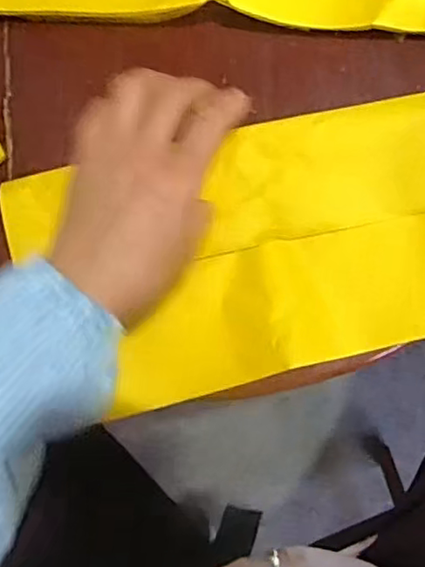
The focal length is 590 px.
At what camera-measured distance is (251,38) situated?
470 millimetres

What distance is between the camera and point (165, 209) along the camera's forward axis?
33.8 centimetres

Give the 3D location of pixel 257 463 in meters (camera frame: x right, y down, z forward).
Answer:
(0.073, 0.273, 0.890)

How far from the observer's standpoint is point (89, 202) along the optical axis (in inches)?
13.78

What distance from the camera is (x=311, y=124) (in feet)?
1.42

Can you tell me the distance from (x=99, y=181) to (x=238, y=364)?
15.8cm

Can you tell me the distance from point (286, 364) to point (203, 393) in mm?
62

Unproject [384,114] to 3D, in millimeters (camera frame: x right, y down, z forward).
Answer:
(130, -126, 428)

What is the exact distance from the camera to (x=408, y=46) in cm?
44.9

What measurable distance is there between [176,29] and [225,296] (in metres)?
0.21

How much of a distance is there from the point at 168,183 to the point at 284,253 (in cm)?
12.5

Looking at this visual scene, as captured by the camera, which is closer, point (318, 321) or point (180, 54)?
point (318, 321)

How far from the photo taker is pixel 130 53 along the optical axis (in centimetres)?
47.4

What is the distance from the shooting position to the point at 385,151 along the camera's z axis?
1.396 ft

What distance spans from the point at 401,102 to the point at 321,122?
0.204 feet

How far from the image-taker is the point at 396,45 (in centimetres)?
45.0

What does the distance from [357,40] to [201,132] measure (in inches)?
7.06

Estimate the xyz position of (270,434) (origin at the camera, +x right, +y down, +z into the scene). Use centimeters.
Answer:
(9.4, 23.4, 90.4)

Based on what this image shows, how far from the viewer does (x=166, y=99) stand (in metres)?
0.37
